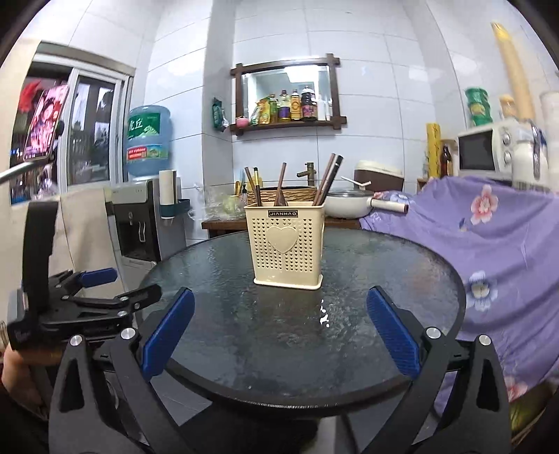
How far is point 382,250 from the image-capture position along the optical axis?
0.567 meters

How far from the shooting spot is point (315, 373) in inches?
7.69

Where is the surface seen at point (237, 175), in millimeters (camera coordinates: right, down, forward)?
(-296, -358, 1477)

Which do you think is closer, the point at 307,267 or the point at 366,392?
the point at 366,392

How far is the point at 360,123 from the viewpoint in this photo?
1231mm

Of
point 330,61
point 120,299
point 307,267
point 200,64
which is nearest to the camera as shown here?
point 120,299

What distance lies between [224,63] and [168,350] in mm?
1656

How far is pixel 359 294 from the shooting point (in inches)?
14.13

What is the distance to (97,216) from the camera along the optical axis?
0.848m

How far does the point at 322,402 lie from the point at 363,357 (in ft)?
0.273

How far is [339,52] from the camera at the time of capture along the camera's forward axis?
111.9cm

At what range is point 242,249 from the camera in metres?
0.647

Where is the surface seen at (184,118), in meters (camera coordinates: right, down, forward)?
(-0.547, -0.619, 1.042)

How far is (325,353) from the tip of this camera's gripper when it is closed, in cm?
16.5

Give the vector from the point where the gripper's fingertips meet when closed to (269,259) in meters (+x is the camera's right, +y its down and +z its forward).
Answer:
(-0.019, 0.027, 0.271)

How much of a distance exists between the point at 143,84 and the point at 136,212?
37.25 inches

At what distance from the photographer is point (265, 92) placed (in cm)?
131.5

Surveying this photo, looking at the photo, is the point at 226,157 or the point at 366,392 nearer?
the point at 366,392

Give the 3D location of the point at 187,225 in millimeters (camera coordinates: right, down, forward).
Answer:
(-537, 0, 1186)

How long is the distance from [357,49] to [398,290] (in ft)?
5.277

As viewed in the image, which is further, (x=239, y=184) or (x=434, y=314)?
(x=239, y=184)

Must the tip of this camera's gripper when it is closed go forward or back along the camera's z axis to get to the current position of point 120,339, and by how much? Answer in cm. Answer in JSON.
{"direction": "back", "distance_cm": 7.0}

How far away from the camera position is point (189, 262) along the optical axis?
1.789 feet

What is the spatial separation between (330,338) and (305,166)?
1246 millimetres

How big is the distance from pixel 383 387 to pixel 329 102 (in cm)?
146.8

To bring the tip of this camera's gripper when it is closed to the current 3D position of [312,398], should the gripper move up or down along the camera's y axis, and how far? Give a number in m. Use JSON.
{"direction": "down", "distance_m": 0.135}

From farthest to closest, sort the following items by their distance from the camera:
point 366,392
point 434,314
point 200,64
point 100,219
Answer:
point 200,64
point 100,219
point 434,314
point 366,392
